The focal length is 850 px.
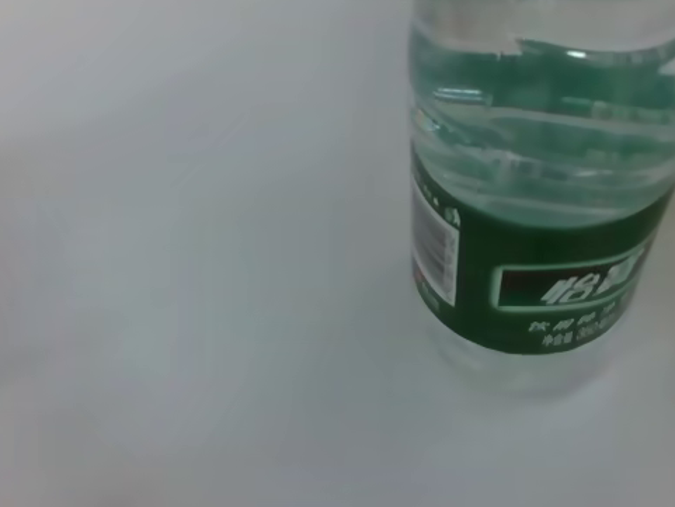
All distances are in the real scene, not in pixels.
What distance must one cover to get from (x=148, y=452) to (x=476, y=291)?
0.10 metres

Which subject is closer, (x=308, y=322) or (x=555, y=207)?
(x=555, y=207)

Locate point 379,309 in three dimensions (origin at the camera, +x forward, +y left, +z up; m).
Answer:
(0.256, -0.013, -0.017)

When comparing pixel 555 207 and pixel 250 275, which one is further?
pixel 250 275

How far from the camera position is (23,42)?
1.111 ft

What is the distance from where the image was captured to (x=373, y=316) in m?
0.26

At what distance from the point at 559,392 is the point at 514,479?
0.03 meters

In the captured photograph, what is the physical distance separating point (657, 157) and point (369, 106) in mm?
157

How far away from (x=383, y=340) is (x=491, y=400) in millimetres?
36

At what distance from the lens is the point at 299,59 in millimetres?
322

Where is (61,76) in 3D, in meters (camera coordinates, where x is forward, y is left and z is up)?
(0.326, 0.104, 0.067)

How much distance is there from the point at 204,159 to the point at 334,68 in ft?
0.20

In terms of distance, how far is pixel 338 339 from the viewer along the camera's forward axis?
25.1 centimetres

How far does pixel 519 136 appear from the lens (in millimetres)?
158

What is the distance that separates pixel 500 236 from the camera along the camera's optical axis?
0.17 m

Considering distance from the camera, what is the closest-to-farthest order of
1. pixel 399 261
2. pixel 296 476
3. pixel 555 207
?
pixel 555 207 < pixel 296 476 < pixel 399 261

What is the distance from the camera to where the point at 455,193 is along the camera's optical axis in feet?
0.57

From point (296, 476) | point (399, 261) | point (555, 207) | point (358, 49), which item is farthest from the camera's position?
point (358, 49)

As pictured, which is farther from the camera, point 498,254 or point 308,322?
point 308,322

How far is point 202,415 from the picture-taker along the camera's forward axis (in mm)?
241

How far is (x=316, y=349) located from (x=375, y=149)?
0.08 meters

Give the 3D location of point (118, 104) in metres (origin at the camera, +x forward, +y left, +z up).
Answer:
(0.315, 0.080, 0.054)

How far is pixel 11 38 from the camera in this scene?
34.1 cm
